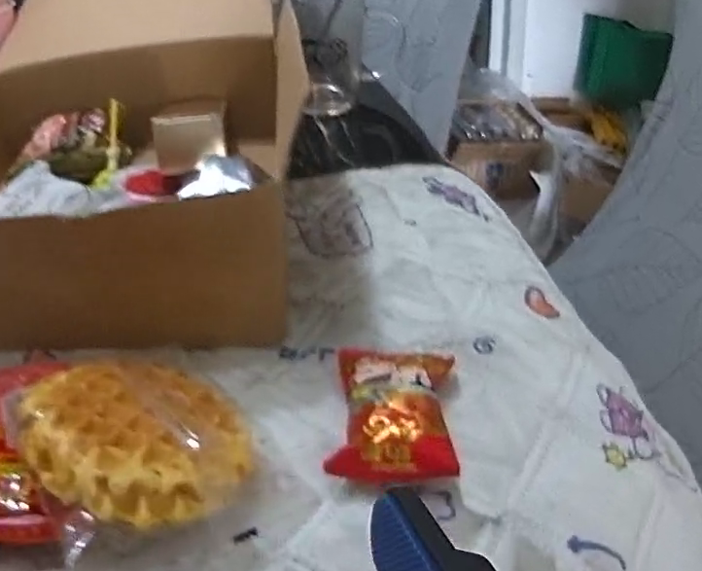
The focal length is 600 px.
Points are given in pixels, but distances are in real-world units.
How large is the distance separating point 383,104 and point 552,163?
1.259m

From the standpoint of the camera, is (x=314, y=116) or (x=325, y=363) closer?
(x=325, y=363)

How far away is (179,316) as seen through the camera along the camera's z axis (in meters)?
0.267

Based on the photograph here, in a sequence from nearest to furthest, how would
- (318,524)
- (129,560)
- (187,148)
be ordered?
(129,560) < (318,524) < (187,148)

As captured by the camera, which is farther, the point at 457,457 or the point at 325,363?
the point at 325,363

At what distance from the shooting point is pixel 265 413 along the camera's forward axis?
253mm

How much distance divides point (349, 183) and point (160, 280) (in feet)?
0.603

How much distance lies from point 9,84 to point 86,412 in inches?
13.42

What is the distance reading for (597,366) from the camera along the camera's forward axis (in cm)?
28.9

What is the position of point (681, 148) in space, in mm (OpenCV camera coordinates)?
(345, -139, 534)

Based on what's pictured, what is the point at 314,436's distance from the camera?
245mm

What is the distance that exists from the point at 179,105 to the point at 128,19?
0.086m

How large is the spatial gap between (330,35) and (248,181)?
0.714ft

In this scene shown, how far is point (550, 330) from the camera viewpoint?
11.84 inches

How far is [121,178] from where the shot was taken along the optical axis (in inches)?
13.93

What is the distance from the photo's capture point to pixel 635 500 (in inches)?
8.91

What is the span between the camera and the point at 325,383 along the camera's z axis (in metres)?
0.267

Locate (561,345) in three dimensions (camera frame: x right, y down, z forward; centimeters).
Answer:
(10.9, 2.8, 29.3)

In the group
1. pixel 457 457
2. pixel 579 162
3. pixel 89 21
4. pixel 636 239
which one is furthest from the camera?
pixel 579 162

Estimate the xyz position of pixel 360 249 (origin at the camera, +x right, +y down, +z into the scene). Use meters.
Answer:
(0.006, -0.020, 0.344)

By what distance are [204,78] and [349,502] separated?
1.087ft

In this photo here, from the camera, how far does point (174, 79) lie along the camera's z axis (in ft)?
1.383

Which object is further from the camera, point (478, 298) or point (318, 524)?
point (478, 298)
